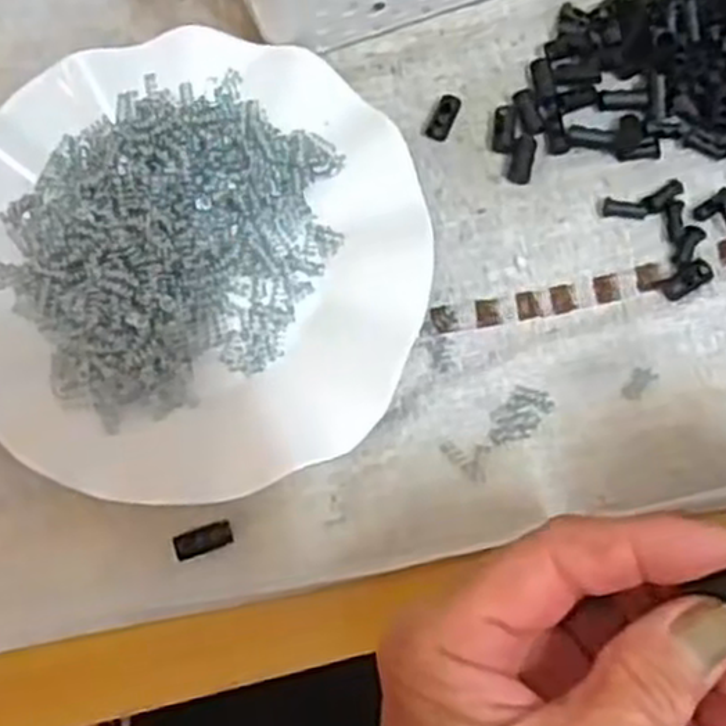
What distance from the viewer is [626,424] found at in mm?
379

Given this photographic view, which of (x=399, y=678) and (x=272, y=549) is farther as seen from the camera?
(x=272, y=549)

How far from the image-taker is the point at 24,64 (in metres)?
0.42

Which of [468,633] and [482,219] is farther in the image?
[482,219]

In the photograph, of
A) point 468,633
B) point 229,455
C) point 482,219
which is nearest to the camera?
point 468,633

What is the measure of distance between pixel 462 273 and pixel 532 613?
0.16 metres

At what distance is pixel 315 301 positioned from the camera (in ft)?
1.27

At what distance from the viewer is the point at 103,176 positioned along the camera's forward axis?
385 mm

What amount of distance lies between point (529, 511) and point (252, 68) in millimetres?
202

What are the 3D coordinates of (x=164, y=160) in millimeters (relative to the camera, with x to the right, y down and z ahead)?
(-78, -79, 385)

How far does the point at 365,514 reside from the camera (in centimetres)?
37.1

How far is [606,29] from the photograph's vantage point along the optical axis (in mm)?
407

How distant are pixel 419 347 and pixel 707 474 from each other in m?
0.11

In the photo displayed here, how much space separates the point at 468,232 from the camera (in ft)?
1.31

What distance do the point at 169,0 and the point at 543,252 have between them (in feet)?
0.63

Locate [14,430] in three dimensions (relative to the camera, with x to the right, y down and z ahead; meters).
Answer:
(-0.124, 0.024, 0.357)

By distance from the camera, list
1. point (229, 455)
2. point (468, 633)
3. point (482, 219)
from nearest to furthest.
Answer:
1. point (468, 633)
2. point (229, 455)
3. point (482, 219)

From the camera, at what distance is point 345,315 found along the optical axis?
0.38 meters

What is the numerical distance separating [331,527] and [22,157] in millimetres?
188

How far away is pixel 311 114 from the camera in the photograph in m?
0.40

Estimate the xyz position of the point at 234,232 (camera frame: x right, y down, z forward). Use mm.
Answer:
(-50, -51, 386)

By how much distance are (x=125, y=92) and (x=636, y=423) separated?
0.24 meters
